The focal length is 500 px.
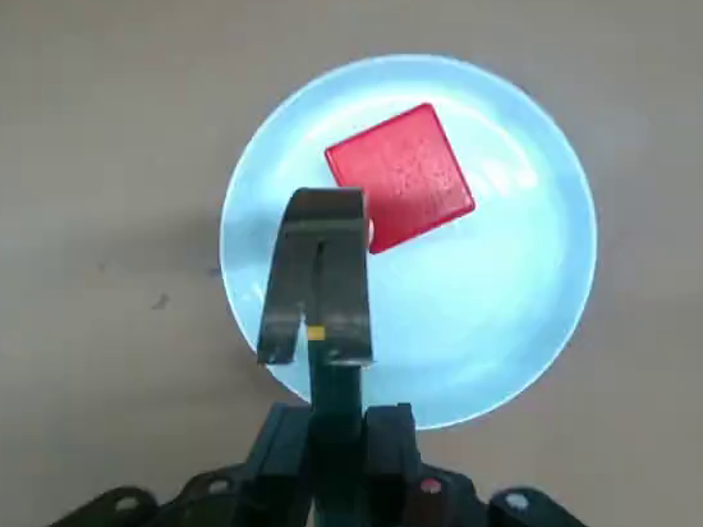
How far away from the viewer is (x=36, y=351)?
0.281 metres

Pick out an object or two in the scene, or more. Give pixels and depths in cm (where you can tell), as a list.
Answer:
- red wooden cube (403, 178): 21.2 cm
- hammer (320, 288)
- plate (497, 307): 25.8 cm

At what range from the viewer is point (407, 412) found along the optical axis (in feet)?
0.432

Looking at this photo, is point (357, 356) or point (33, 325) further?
point (33, 325)

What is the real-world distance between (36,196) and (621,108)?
31.1 cm

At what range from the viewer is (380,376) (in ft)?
0.864

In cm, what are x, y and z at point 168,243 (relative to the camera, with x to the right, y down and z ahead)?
(-9.8, -1.1, 27.0)

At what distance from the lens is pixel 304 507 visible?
11.2 centimetres

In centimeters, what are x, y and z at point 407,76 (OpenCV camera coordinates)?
(2.7, -9.1, 24.0)

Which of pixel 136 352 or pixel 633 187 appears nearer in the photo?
pixel 633 187

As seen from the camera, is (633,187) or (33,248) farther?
(33,248)

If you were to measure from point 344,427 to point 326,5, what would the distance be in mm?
215

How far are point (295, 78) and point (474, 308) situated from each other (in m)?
0.151

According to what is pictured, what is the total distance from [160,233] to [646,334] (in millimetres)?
267

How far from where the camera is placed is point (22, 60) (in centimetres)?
26.4

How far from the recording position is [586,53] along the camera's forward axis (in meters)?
0.246

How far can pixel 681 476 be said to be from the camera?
265 mm

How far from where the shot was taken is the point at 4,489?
291 mm
